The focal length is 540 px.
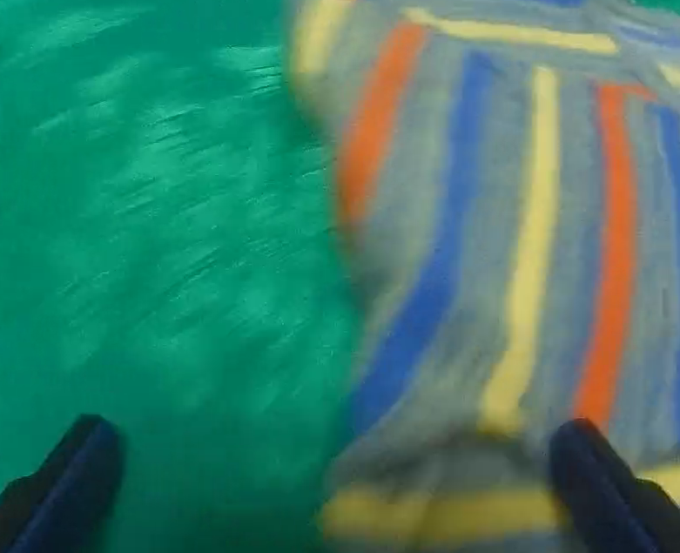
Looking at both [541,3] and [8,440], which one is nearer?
[8,440]

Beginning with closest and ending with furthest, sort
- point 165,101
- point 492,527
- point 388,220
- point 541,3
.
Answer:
1. point 492,527
2. point 388,220
3. point 165,101
4. point 541,3

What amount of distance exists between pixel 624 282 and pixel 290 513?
9.7 centimetres

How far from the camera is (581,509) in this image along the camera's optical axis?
0.276 ft

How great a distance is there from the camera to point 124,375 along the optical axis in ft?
0.36

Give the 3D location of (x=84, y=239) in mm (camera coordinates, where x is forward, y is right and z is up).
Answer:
(124, -64, 9)

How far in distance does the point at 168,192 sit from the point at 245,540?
0.284 ft

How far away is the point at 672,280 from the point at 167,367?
130 mm

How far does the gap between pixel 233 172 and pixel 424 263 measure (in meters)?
0.06

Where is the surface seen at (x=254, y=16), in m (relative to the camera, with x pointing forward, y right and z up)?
(0.172, -0.030, 0.092)

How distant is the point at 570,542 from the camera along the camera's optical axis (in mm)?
88

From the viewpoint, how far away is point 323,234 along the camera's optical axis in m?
0.13

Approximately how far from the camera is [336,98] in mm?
149

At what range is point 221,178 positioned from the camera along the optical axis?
0.446 feet

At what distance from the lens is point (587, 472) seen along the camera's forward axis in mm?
85

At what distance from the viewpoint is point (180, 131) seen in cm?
14.3

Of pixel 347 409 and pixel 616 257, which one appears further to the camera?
pixel 616 257

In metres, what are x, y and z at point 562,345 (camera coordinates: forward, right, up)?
(0.109, 0.049, -0.015)

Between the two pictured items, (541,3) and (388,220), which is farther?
(541,3)

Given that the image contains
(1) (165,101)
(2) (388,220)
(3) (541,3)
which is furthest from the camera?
(3) (541,3)

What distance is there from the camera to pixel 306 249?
127 millimetres

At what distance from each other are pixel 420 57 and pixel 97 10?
12.3 centimetres

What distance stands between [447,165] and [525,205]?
2.3 cm
